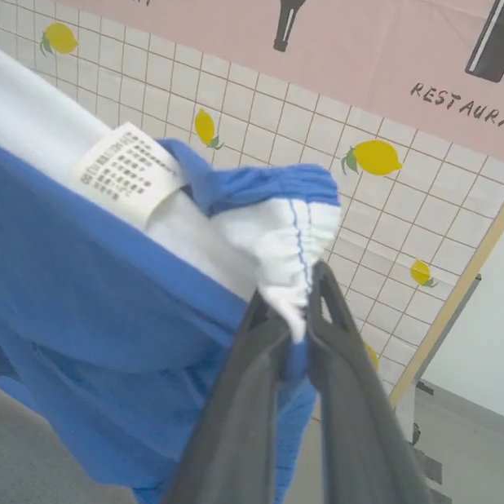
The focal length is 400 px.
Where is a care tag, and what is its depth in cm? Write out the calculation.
Location: (127, 172)
Edges: (101, 205), (157, 144)
Size in the image = sqrt((157 - 101)**2 + (205 - 144)**2) = 83 px
Physical size ~ 2.4 cm
Distance = focal length * physical size / size in the image = 400 * 2.4 / 83 = 11.6 cm
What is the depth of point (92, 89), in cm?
72.5
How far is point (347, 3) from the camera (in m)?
0.532
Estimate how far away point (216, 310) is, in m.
0.110
